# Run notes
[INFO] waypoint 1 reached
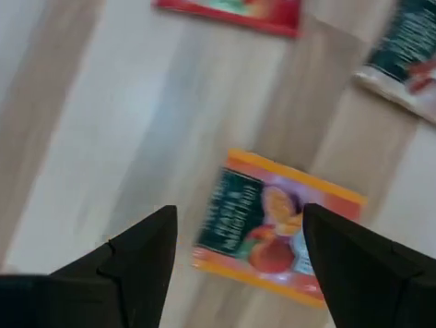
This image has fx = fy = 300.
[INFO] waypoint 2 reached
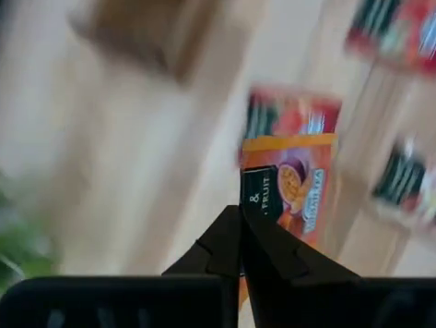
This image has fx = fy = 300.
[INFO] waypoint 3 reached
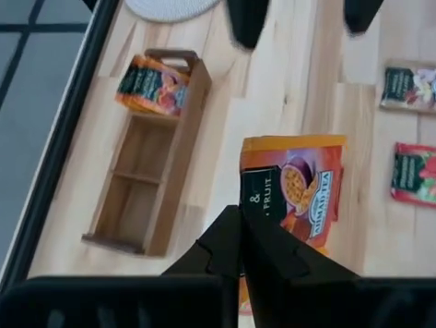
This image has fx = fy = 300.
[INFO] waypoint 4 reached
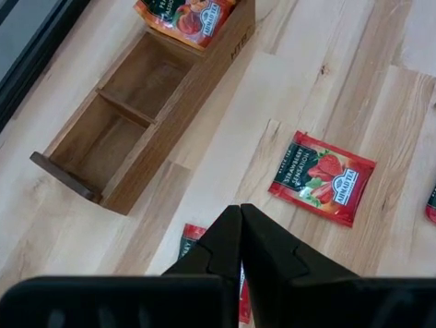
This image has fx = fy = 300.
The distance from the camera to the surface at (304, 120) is 11 inches.
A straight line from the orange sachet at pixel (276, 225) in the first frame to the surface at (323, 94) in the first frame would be 3 inches long.
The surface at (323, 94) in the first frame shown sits 6 inches from the camera.
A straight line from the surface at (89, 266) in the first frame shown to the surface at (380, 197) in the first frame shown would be 6 inches long.
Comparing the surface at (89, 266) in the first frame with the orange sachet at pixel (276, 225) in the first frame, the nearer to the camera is the surface at (89, 266) in the first frame.
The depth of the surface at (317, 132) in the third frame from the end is 9 inches.
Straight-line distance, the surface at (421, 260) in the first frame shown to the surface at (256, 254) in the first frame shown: 4 inches.
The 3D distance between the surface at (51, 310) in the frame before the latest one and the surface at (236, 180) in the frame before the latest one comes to 13 inches.
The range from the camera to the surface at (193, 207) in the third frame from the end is 10 inches.
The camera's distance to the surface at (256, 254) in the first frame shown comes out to 6 inches.
